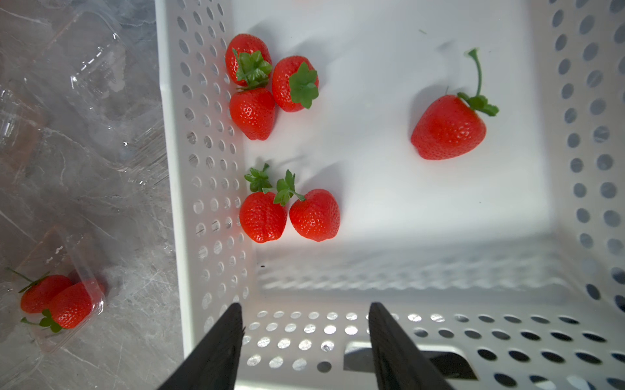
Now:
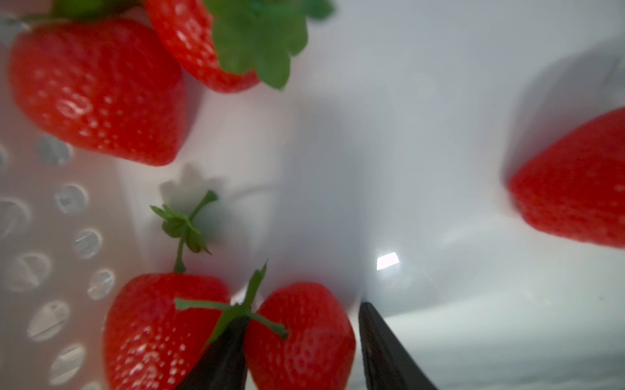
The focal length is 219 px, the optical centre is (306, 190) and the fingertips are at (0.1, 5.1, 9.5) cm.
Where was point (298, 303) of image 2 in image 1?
[311, 191]
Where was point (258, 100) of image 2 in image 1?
[301, 115]
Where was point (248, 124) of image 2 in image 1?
[296, 125]
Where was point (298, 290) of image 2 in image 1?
[312, 190]
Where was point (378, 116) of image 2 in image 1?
[349, 119]
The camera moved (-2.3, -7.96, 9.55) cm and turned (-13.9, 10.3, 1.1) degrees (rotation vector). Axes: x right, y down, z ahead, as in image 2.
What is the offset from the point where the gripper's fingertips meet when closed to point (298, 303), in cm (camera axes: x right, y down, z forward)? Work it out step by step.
In image 1: (311, 191)
Lens distortion: small
Corrected for the turn = (311, 191) rotated by (13.9, -10.3, -1.1) degrees = (270, 137)
Parallax in y = 137 - 303 = -166 px
Pixels from centre = 137 - 190 = -53 px
Depth = (focal length * move down - pixels from centre * move ahead) / parallax = (219 * (-7.96) - (-53) * 9.55) / (-166) = (-1743.24 - (-506.15)) / (-166) = -1237.09 / (-166) = 7.5 cm
Right of the camera: about -0.3 cm
Down from the camera: about 3.6 cm
From the fingertips = (right, down, depth) - fingertips = (-0.3, 3.6, 7.5) - (0.1, 5.1, 9.5) = (-0.4, -1.5, -2.0) cm
Would closing now pinch that exact spot? no
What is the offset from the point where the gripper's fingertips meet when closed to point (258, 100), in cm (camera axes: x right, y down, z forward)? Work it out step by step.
In image 1: (301, 115)
Lens distortion: small, but non-square pixels can throw off triangulation
Depth: about 8.1 cm
Right of the camera: about -1.8 cm
Down from the camera: about -3.1 cm
From the fingertips = (right, down, depth) - fingertips = (-1.8, -3.1, 8.1) - (0.1, 5.1, 9.5) = (-1.9, -8.2, -1.4) cm
Would closing now pinch that exact spot? no
